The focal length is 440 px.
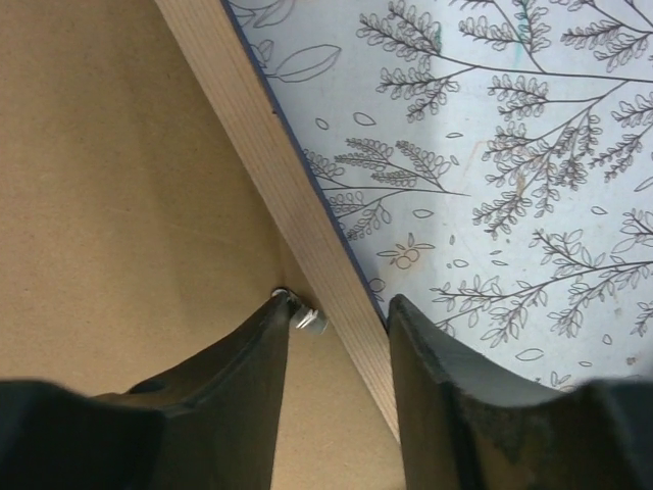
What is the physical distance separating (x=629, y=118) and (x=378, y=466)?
0.160 meters

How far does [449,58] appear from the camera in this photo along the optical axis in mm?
132

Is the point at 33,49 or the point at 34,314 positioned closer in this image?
the point at 33,49

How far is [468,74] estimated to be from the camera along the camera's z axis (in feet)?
0.437

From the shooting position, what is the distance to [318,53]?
0.431 feet

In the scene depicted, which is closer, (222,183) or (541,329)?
(222,183)

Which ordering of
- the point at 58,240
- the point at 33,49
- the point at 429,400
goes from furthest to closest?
the point at 58,240 → the point at 33,49 → the point at 429,400

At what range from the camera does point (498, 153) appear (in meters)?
0.142

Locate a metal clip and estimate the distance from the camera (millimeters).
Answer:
[309, 320], 160 millimeters

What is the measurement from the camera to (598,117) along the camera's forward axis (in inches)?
5.41

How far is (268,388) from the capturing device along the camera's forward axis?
4.18 inches

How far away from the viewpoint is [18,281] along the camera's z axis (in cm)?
15.1

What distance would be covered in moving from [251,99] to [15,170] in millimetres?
78

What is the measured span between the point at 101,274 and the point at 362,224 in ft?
0.295

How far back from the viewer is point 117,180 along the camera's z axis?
13.9 centimetres

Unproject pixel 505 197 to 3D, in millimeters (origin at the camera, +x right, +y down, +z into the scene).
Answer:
(60, -16, 147)

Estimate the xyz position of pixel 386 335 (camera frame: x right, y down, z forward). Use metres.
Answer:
(0.022, 0.033, 0.160)

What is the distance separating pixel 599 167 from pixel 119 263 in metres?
0.163
